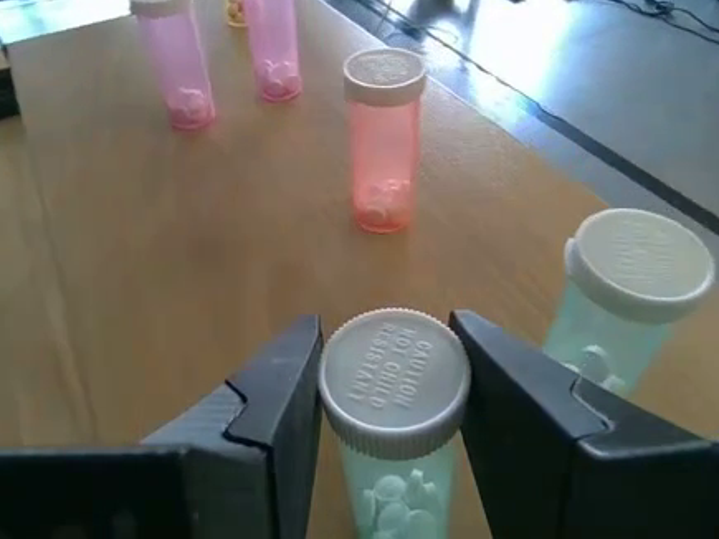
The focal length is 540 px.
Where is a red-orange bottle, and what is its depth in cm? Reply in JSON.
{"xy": [379, 141], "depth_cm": 17.4}
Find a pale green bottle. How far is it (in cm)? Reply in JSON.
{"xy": [392, 424], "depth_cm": 8.2}
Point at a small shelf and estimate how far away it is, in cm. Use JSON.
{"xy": [133, 227], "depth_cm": 21.0}
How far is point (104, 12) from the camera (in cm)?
272.3
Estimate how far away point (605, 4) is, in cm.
262.6
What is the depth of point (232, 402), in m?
0.068
